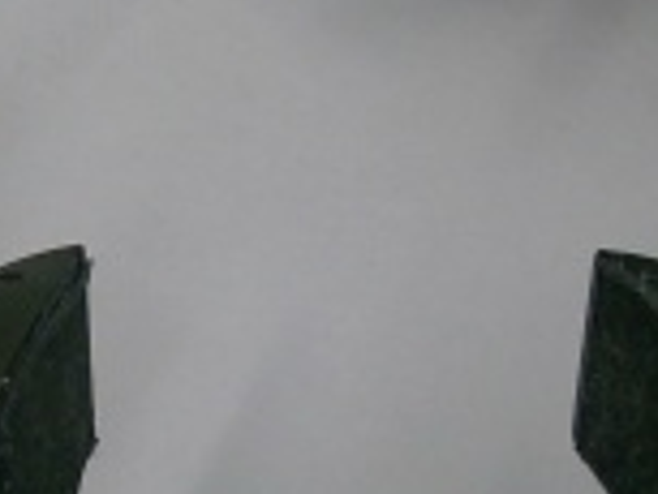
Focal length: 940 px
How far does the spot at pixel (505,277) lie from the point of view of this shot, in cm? 23.7 cm
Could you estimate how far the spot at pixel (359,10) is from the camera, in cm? 27.0 cm
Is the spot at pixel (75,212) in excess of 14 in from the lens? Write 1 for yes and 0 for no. 0
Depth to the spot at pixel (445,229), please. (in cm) 23.9 cm
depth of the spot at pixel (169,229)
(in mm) 215 mm
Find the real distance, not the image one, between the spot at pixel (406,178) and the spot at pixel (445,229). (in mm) 17 mm
